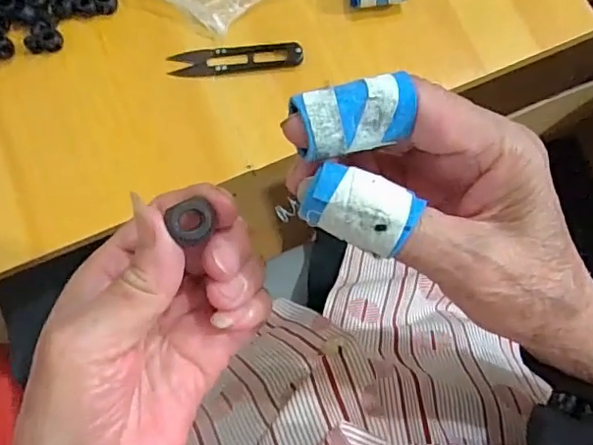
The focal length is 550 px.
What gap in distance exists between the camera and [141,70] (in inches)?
16.86

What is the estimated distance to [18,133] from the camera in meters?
0.42

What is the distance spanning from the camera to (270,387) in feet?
0.98

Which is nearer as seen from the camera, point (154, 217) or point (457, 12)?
point (154, 217)

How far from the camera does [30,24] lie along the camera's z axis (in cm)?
43.0

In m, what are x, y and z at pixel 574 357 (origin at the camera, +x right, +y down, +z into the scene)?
(0.106, 0.051, 0.208)

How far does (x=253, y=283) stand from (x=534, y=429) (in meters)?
0.12

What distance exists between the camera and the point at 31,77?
16.90 inches

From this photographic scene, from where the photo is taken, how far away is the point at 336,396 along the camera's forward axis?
0.879 feet

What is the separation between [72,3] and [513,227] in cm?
39.8

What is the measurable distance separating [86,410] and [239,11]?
33.6 cm

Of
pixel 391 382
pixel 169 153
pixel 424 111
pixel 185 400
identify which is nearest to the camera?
pixel 424 111

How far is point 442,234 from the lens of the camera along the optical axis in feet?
0.59

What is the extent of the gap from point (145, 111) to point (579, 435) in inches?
13.77

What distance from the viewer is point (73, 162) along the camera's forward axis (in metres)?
0.41

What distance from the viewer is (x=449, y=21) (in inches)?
16.96

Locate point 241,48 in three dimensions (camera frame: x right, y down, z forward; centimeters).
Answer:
(-4.3, -13.6, 42.6)

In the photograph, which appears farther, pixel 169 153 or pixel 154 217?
pixel 169 153

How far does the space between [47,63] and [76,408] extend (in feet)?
1.09

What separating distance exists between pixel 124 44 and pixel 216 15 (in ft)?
0.25

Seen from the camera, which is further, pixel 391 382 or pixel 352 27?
pixel 352 27

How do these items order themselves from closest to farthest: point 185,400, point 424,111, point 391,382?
point 424,111 < point 185,400 < point 391,382

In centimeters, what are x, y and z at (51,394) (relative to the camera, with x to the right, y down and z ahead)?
(-7.9, 5.5, 18.2)
